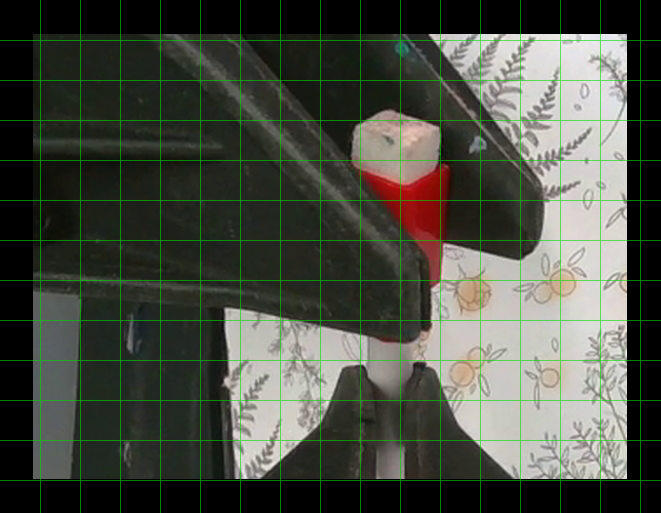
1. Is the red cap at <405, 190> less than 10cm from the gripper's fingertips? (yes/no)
Yes.
